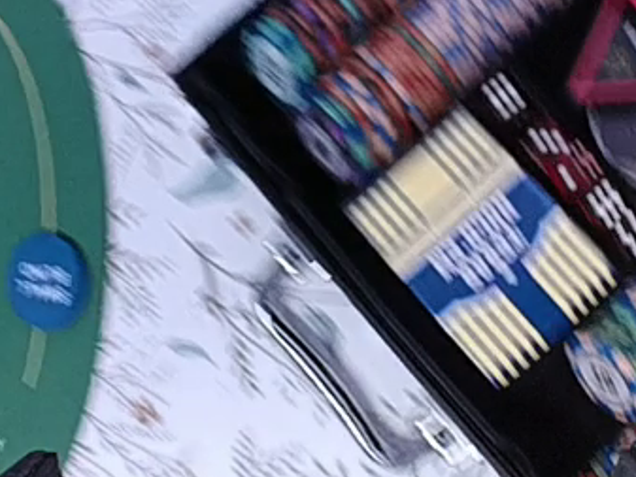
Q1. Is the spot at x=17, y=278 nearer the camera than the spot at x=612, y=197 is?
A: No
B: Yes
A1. A

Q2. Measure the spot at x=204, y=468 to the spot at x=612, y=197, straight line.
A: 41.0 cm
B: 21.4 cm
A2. B

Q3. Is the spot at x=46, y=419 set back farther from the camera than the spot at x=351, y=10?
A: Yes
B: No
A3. A

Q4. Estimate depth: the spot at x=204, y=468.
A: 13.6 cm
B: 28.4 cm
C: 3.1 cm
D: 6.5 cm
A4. B

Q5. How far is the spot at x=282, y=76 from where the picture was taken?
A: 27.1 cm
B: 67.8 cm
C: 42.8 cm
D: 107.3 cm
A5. A

